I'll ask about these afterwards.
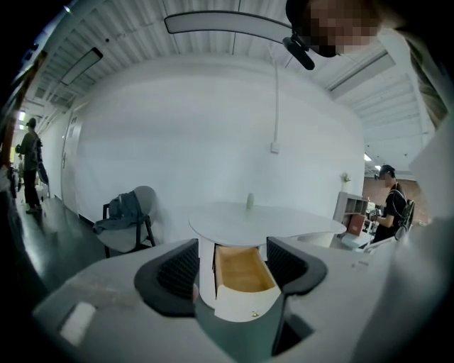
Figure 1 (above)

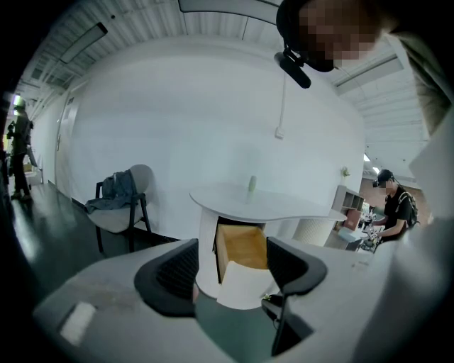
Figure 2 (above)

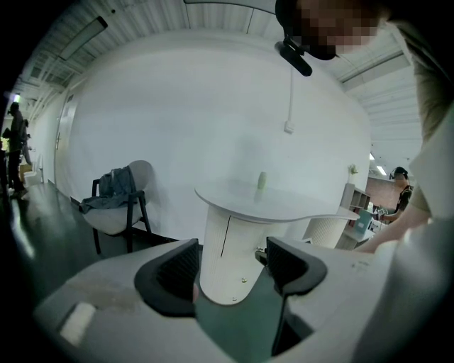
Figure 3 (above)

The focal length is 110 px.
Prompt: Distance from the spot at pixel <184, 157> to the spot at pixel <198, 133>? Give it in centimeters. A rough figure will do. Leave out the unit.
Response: 22

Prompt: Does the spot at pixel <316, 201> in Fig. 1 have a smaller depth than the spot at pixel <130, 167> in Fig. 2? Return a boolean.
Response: False

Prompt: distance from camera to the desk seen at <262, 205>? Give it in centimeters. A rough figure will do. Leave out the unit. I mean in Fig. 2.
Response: 51

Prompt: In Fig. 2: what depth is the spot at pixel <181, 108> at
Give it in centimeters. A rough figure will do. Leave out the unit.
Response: 79

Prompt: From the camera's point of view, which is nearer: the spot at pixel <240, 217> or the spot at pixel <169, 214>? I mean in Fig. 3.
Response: spot at pixel <240, 217>

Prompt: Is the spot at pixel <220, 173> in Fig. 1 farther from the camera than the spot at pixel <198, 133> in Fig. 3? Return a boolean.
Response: True

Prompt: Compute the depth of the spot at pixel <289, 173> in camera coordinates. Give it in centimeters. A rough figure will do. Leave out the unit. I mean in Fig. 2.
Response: 98

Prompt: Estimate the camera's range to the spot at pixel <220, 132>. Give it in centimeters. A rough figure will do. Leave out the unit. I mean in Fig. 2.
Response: 86

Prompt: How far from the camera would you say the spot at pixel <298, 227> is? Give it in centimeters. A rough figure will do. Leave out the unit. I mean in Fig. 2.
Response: 78

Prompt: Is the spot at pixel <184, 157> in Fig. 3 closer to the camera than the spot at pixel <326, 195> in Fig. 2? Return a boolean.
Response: True

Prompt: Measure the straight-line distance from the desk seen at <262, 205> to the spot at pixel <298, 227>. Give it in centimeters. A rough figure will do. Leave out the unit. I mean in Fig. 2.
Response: 58

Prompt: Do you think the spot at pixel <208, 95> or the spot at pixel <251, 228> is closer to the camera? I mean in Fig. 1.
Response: spot at pixel <251, 228>

